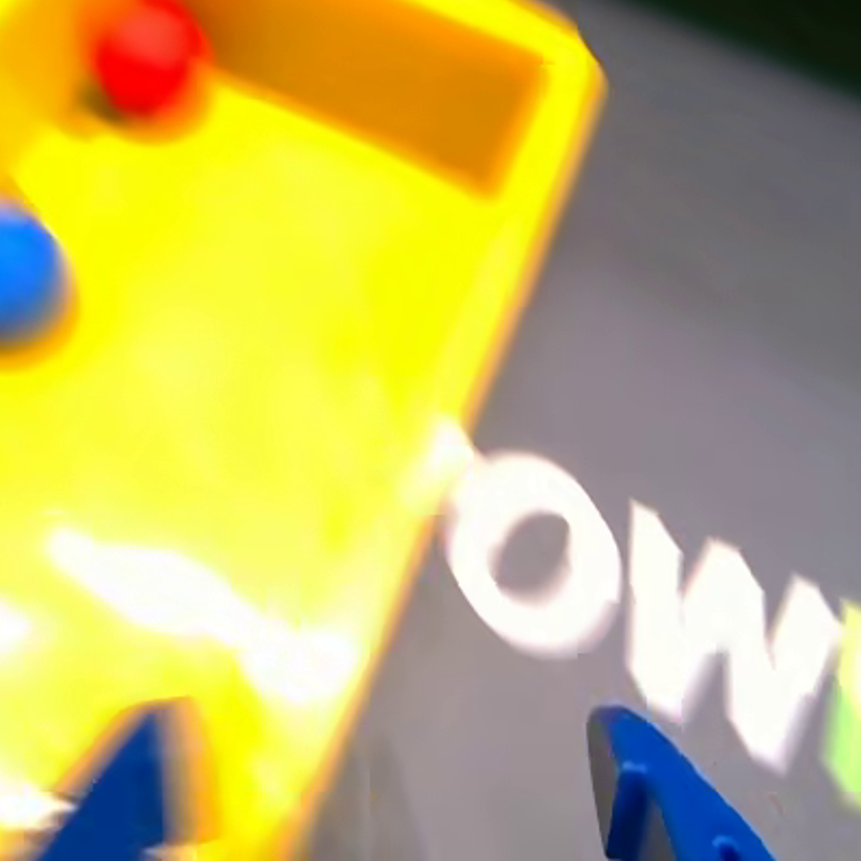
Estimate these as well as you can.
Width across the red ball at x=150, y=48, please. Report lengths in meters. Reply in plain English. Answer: To grasp the red ball at x=150, y=48, the gripper must open about 0.034 meters.
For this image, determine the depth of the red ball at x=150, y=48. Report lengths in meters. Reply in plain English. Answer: The camera is separated from the red ball at x=150, y=48 by 0.215 meters.
